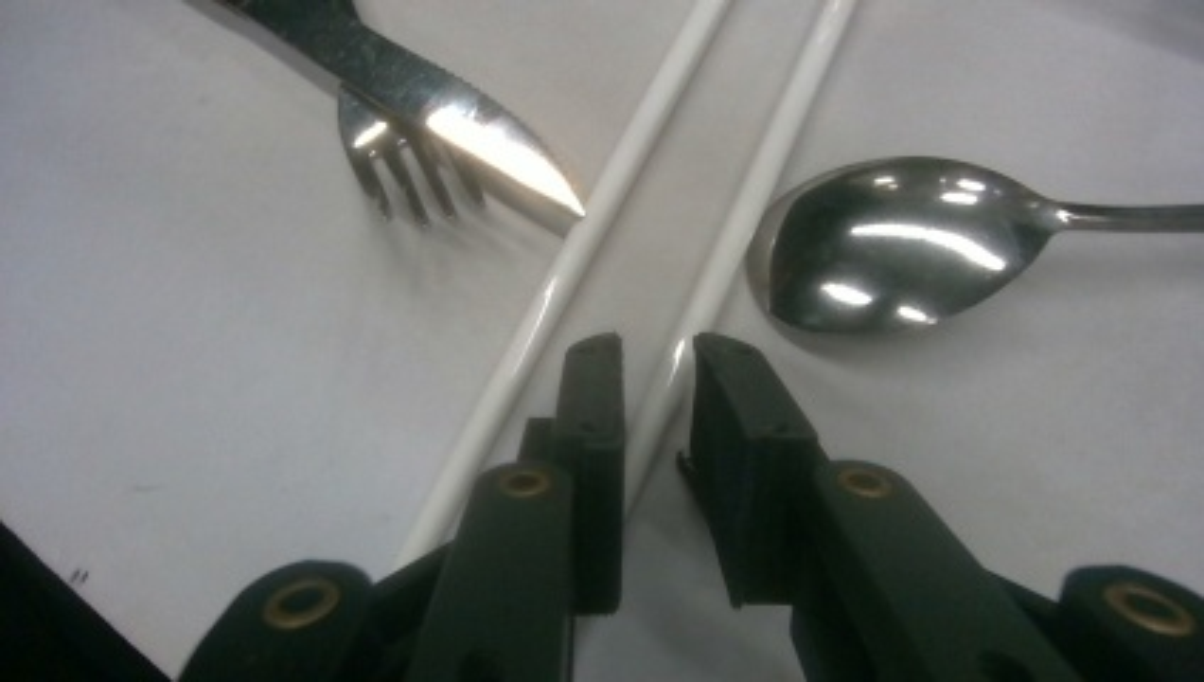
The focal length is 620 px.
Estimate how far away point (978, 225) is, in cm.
11.2
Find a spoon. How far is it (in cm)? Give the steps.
Location: (904, 234)
Edge pixels: (746, 265), (1151, 207)
Apparent size = √((1151 - 746)² + (265 - 207)²) = 409 px
Actual size ≈ 7.4 cm
Distance = focal length × actual size / apparent size = 620 × 7.4 / 409 = 11.2 cm
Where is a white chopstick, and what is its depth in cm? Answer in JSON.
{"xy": [506, 379], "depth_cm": 11.8}
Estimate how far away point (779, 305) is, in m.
0.117
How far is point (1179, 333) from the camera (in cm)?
11.6
